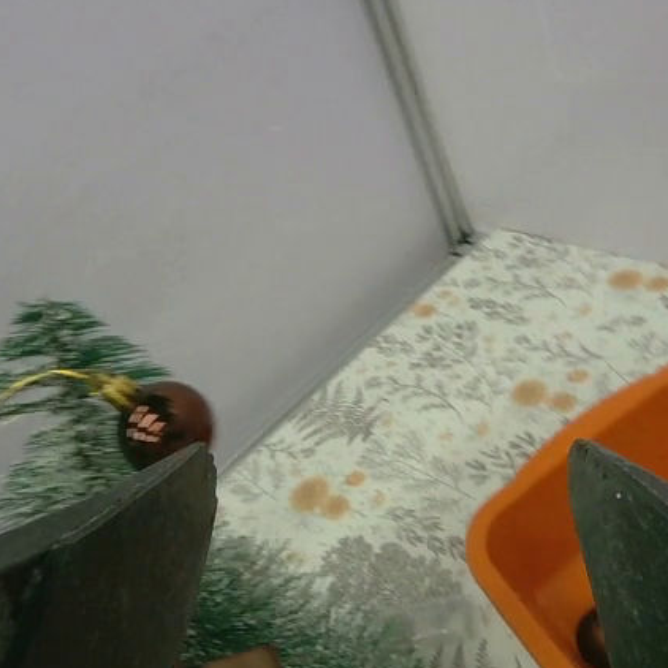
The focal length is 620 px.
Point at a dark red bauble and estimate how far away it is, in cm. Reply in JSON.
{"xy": [170, 417], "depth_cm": 22.5}
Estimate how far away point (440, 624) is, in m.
0.528
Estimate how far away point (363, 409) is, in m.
0.750
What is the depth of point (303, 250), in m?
0.814
